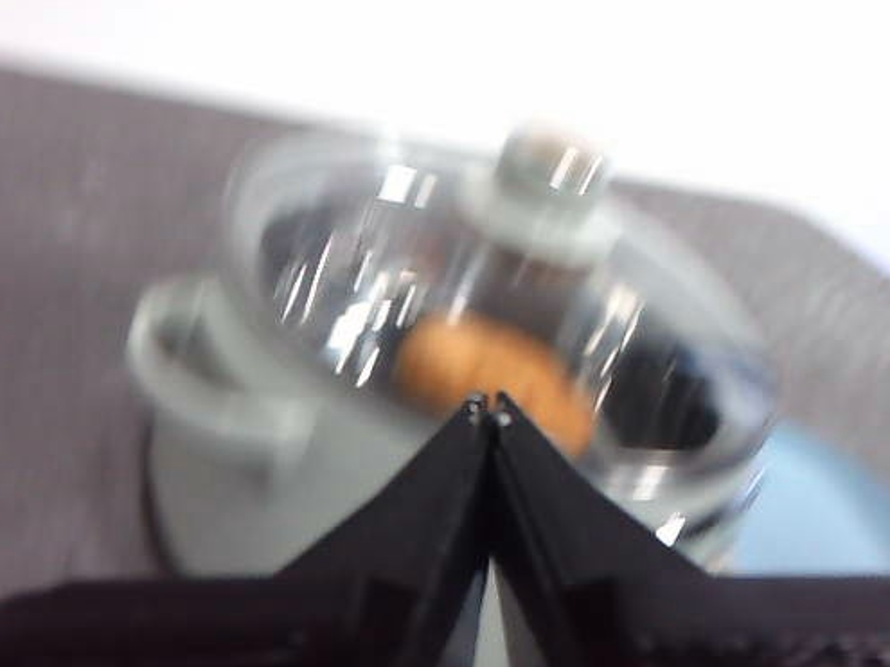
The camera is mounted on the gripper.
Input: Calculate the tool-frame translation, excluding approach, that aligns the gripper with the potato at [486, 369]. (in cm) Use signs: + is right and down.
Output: (-0.1, 9.8)
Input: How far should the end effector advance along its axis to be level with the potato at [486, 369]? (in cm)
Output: 19.7
